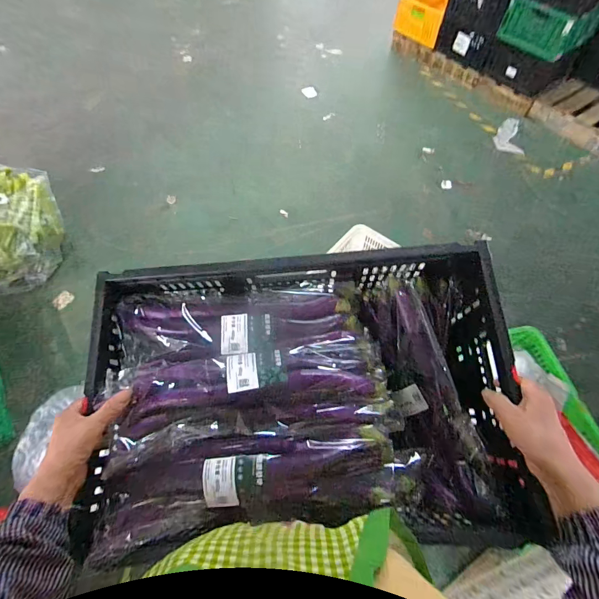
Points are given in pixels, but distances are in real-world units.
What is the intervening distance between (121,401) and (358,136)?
267.9cm

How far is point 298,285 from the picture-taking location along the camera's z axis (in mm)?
598

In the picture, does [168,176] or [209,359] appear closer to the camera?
[209,359]

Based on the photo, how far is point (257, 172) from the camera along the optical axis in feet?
8.274

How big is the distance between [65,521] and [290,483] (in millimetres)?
261

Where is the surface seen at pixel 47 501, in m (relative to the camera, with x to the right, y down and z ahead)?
(-0.278, 0.223, 0.389)

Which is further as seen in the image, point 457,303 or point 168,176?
point 168,176

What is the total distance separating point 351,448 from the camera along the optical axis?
1.455ft

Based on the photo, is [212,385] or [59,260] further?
[59,260]

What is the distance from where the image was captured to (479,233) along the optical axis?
2110 millimetres

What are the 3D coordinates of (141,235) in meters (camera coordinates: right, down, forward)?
(-0.902, -0.368, 2.017)

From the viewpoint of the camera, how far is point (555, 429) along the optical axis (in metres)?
0.394

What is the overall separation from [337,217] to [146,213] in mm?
1175

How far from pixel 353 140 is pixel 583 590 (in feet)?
8.995

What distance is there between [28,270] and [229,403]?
5.855 feet

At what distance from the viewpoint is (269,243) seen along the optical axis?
6.575 ft

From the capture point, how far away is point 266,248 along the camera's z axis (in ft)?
6.412

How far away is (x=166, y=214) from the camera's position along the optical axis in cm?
211.2

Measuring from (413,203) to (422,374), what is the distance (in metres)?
1.938

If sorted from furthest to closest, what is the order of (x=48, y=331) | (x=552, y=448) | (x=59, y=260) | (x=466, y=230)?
1. (x=466, y=230)
2. (x=59, y=260)
3. (x=48, y=331)
4. (x=552, y=448)

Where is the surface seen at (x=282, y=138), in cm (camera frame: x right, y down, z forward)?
(-13.0, -124.2, 272.0)

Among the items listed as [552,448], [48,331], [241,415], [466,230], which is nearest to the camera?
[552,448]

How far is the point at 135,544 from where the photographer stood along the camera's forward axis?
0.426m
